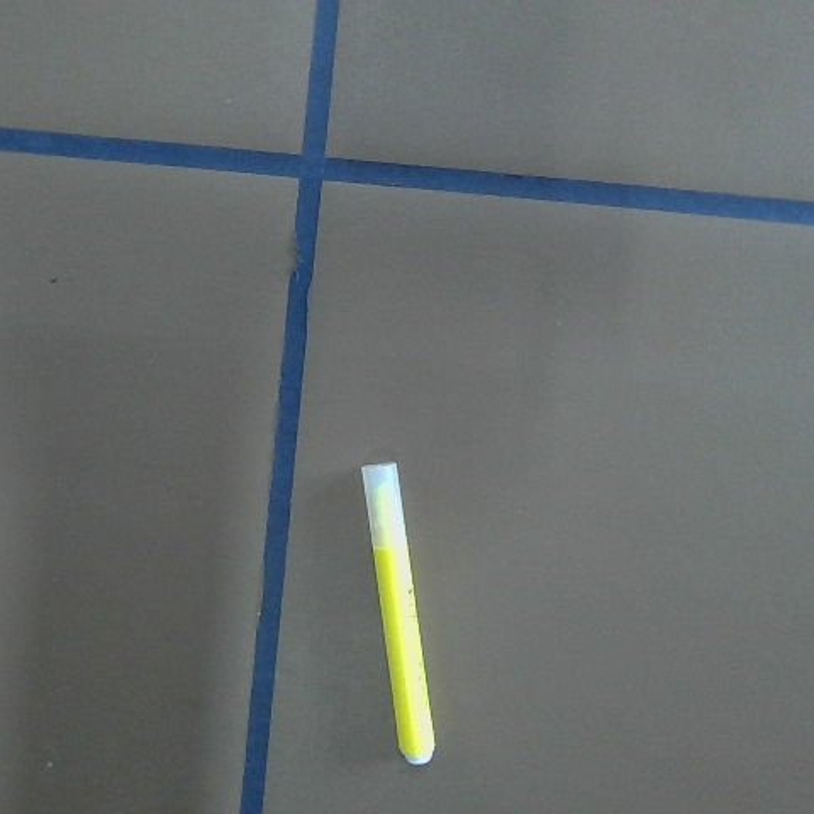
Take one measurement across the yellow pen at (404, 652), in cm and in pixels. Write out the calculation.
Real span ~ 13.2 cm
Opposite edges: (379, 465), (419, 763)
Span in pixels = sqrt((419 - 379)**2 + (763 - 465)**2) = 301 px
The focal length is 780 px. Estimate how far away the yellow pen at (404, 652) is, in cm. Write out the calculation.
Depth = focal length * real span / span in pixels = 780 * 13.2 / 301 = 34.2 cm
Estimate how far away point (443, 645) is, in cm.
35.3
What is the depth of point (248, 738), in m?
0.354
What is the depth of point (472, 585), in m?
0.352
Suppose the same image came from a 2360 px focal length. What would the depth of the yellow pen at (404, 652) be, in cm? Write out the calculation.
Depth = focal length * real span / span in pixels = 2360 * 13.2 / 301 = 103.5 cm
